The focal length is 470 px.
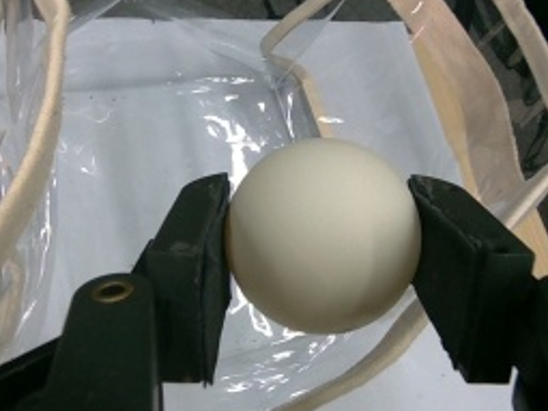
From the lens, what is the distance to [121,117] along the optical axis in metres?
0.337

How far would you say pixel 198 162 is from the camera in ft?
1.129

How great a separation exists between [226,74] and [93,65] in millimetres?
101

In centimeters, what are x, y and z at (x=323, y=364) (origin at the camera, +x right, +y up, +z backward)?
(3.4, -10.9, -32.4)

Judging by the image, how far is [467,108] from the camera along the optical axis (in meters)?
0.267

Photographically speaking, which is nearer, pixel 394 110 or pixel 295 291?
pixel 295 291

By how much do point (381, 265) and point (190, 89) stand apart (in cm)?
30.8

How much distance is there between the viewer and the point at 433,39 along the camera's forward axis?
0.932ft

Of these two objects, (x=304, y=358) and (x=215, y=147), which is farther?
(x=215, y=147)

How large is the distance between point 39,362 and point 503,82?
0.814 feet

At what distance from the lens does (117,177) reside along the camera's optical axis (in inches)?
12.70

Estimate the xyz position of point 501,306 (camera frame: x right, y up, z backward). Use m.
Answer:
(0.035, -0.016, -0.072)

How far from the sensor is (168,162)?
33.7cm

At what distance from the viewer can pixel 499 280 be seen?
0.071m

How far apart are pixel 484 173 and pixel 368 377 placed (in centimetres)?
15.6

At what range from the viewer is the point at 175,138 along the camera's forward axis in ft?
1.131

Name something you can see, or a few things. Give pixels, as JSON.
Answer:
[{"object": "clear bag", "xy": [181, 130]}]

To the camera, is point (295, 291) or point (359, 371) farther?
point (359, 371)
